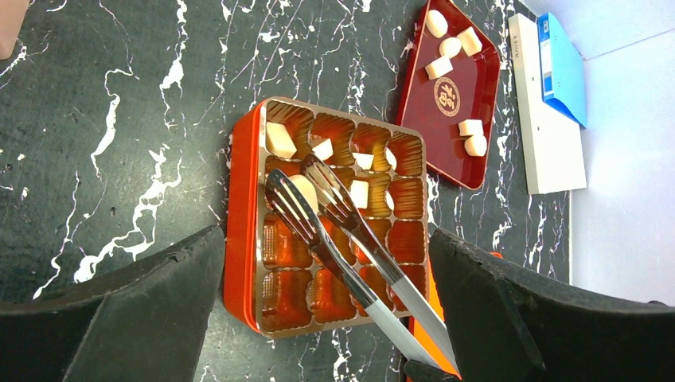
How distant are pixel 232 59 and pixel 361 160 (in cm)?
15.1

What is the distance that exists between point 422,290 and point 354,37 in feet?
0.941

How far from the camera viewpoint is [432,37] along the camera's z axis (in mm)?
467

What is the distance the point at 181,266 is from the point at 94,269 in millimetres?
185

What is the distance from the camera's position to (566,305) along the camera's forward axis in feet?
0.215

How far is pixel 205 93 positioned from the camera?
295 mm

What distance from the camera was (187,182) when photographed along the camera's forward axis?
0.923 ft

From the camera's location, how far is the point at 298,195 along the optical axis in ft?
0.763

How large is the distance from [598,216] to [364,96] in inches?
23.70

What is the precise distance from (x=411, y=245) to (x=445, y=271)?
0.225 meters

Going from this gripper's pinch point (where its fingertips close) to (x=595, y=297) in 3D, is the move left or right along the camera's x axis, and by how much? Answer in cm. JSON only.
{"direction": "right", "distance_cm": 6.2}

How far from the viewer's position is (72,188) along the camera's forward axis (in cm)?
23.8

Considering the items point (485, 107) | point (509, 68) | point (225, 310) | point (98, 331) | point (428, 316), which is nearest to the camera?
point (98, 331)

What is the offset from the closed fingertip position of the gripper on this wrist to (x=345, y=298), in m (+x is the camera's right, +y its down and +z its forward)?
(0.015, 0.073, 0.150)

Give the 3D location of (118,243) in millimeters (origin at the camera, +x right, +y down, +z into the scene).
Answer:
(-157, 37, 251)

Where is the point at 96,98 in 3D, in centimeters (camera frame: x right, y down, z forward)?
(-17.2, -7.1, 25.0)

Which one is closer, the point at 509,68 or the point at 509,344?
the point at 509,344

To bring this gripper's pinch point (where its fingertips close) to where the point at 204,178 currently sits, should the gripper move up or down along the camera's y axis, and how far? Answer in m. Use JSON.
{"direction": "up", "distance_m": 0.031}

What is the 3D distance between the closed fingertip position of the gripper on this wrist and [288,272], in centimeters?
15.3

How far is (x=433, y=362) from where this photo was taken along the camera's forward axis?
20.0 cm

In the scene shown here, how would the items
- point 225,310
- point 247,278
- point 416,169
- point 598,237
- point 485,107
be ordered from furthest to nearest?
1. point 598,237
2. point 485,107
3. point 416,169
4. point 225,310
5. point 247,278

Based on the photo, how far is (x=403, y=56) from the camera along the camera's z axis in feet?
1.431

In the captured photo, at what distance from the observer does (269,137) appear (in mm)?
280

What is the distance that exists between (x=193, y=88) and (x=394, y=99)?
0.235 meters

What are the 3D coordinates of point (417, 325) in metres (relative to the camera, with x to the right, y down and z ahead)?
(0.099, 0.150, 0.392)

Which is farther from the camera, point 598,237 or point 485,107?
point 598,237

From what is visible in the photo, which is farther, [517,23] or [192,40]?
[517,23]
